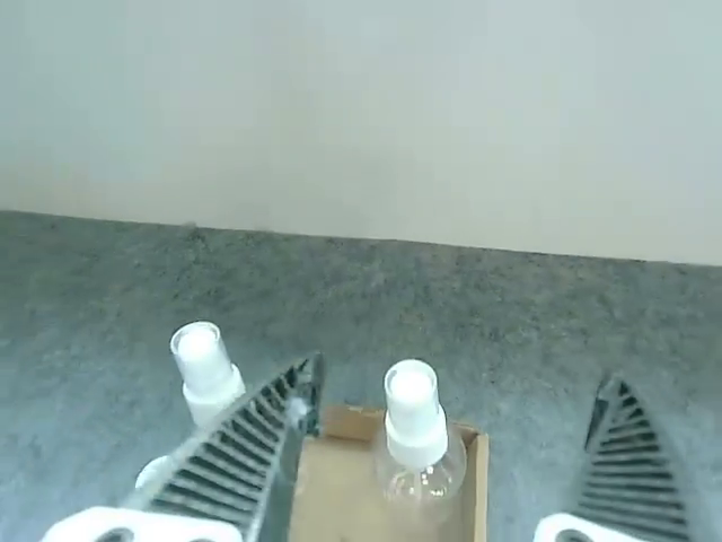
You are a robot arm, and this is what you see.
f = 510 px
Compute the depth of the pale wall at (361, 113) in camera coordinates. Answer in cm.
30.6
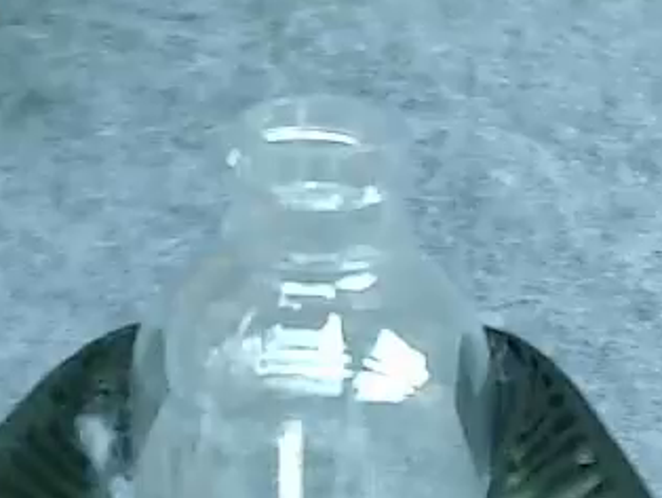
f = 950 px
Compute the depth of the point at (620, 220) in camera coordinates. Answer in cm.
23.1
